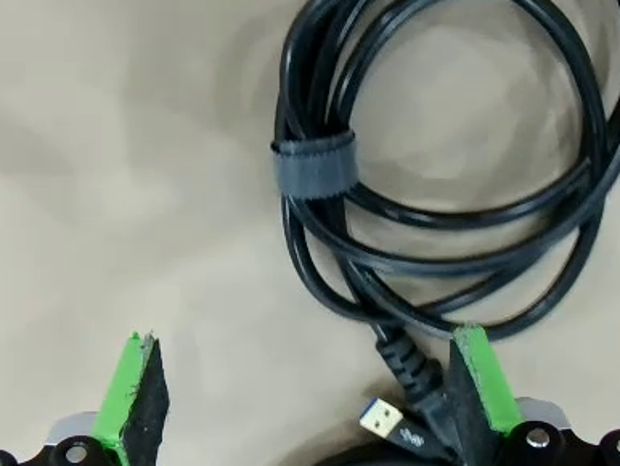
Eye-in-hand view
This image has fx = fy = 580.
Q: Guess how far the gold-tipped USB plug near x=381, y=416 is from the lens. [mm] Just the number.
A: 207
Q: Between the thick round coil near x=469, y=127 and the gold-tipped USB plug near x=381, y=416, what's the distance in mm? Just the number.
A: 109
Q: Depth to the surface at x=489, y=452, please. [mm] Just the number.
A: 107
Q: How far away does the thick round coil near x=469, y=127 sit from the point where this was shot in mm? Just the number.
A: 167
